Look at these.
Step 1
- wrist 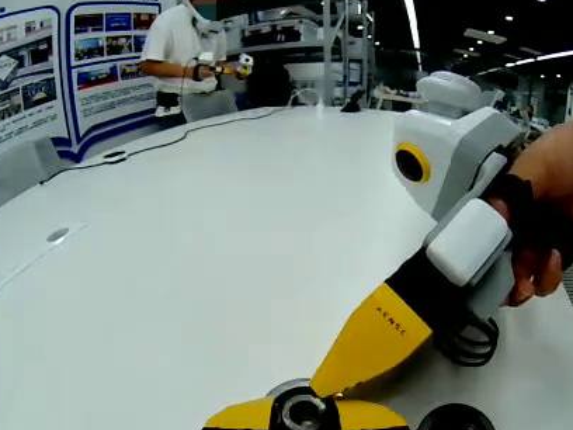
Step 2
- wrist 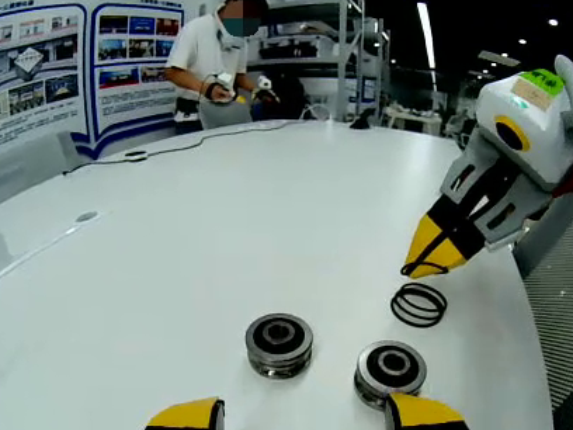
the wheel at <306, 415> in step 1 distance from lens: 10.7 centimeters.
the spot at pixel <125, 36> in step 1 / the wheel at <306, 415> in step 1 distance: 272.8 centimeters.
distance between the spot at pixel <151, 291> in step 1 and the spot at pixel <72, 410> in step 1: 11.7 centimeters.
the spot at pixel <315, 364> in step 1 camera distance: 15.1 centimeters.
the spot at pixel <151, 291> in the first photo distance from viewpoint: 21.7 centimeters.
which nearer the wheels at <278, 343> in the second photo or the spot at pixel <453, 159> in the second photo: The wheels at <278, 343> in the second photo.
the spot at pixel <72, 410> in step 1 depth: 11.4 centimeters.
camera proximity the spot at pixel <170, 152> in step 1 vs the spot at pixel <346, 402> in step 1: The spot at pixel <346, 402> in step 1.
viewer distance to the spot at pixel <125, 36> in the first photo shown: 187.3 centimeters.
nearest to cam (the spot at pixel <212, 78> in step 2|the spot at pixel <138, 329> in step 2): The spot at pixel <138, 329> in step 2.
